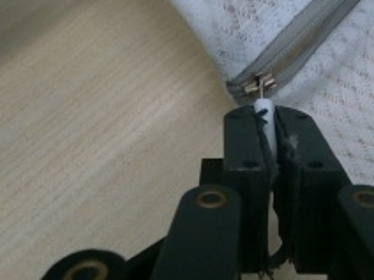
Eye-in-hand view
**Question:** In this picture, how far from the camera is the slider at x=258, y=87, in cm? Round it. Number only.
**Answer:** 10

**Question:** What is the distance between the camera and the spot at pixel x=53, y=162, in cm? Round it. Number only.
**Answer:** 12

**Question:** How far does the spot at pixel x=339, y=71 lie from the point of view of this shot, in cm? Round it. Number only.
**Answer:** 11

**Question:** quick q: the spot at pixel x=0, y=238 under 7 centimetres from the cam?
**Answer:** no

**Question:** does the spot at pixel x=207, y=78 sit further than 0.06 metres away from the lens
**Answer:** yes

